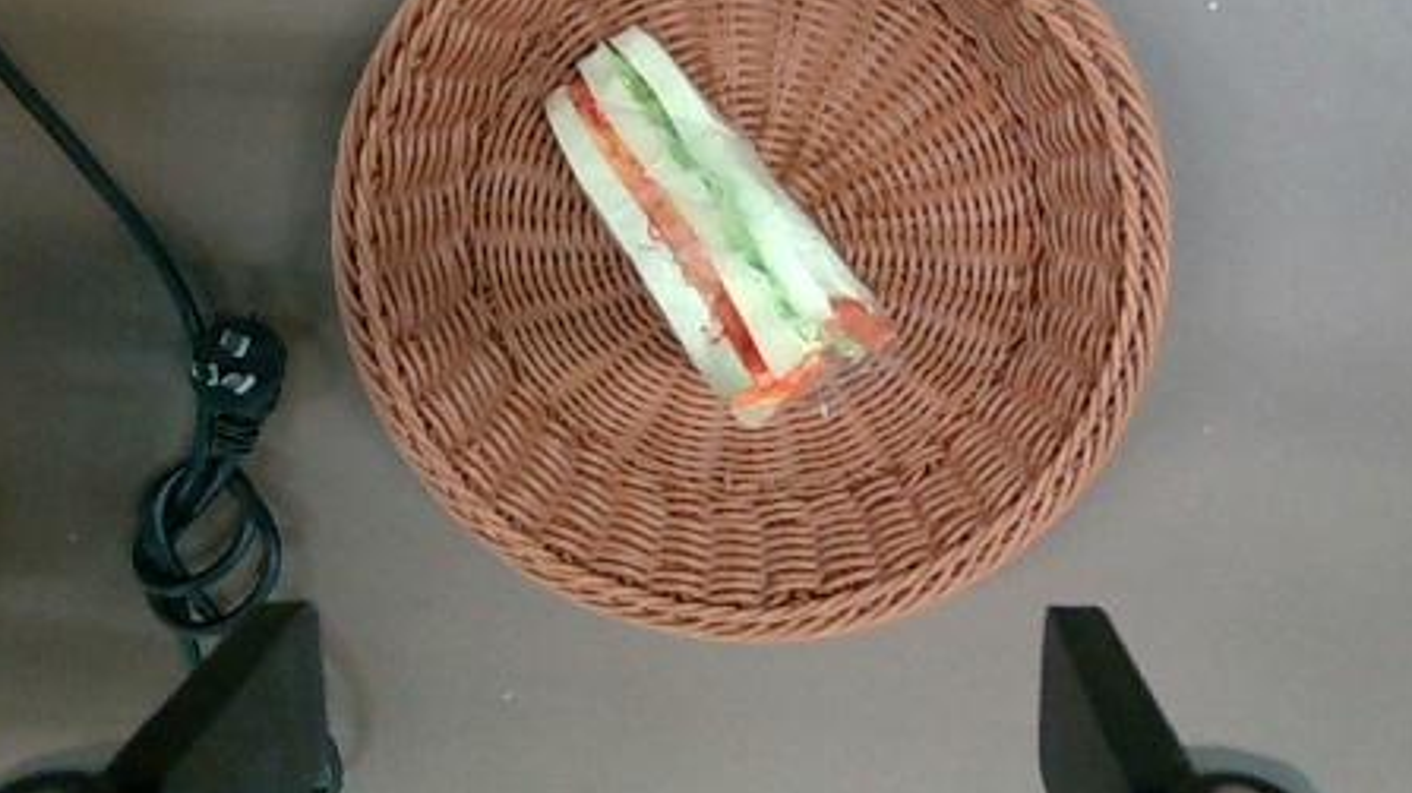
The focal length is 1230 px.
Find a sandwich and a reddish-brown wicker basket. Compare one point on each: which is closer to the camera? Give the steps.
Sandwich: pixel (769, 311), depth ~ 36.5 cm
Reddish-brown wicker basket: pixel (923, 74), depth ~ 45.3 cm
Depths: 36.5 < 45.3
Closer to the camera: sandwich
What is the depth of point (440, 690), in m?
0.538
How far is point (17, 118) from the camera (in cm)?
48.5
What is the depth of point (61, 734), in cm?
55.0
